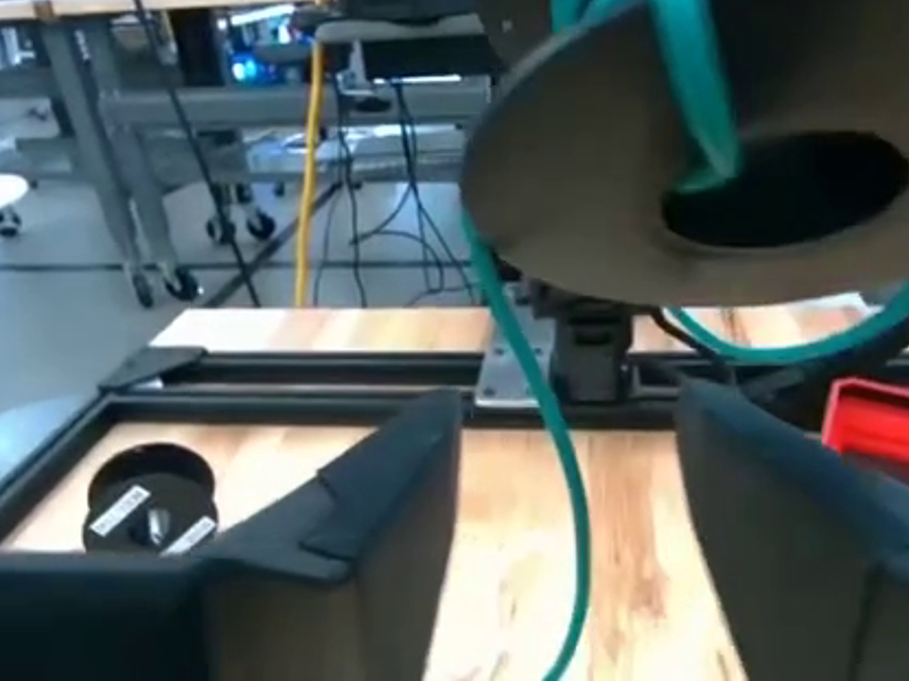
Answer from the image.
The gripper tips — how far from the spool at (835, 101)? ~2.5 inches
